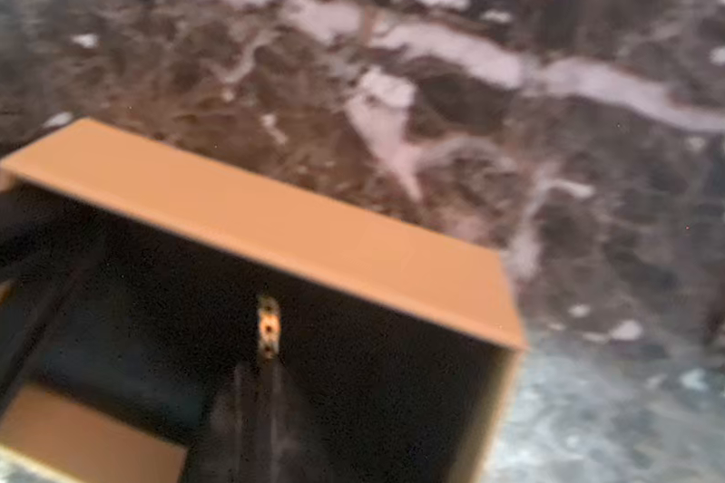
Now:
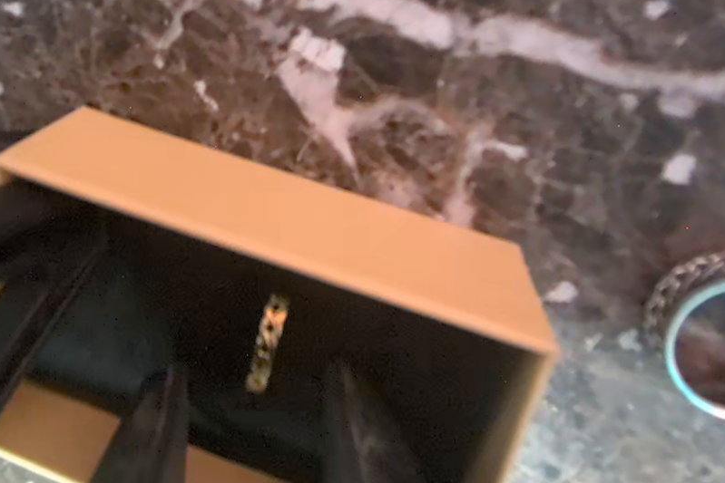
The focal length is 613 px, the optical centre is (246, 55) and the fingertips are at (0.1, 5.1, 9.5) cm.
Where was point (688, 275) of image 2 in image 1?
out of view
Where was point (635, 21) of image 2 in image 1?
[703, 66]
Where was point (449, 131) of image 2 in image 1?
[516, 169]
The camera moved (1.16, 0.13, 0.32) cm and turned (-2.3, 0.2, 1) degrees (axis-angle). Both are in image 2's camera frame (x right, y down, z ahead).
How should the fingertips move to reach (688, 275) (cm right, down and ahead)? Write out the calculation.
Same point in image 1: out of view, so can't triangulate
Estimated depth: about 8.8 cm
Right of the camera: about 6.4 cm
Down from the camera: about 3.0 cm
From the fingertips = (right, down, depth) - fingertips = (6.4, 3.0, 8.8) - (0.1, 5.1, 9.5) = (6.3, -2.1, -0.7) cm
Would closing now pinch that exact spot? no
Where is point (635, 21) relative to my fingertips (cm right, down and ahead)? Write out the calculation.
Same point in image 1: (703, 66)
Lens distortion: small
Corrected for the turn = (703, 66) rotated by (2.3, -0.2, -1) degrees = (700, 33)
Parallax in x = 700 - 635 = 65 px
Pixels from centre = 700 - 246 = 454 px
Depth = (focal length * move right - pixels from centre * move ahead) / parallax = (613 * 1.16 - 454 * 0.32) / 65 = (711.08 - 145.28) / 65 = 565.8 / 65 = 8.7 cm
Right of the camera = (x - centre x) * depth / focal length = (635 - 246) * 8.7 / 613 = 5.5 cm
Down from the camera = (y - centre y) * depth / focal length = (21 - 55) * 8.7 / 613 = -0.5 cm
From the fingertips = (right, down, depth) - fingertips = (5.5, -0.5, 8.7) - (0.1, 5.1, 9.5) = (5.4, -5.6, -0.8) cm
Would closing now pinch that exact spot? no
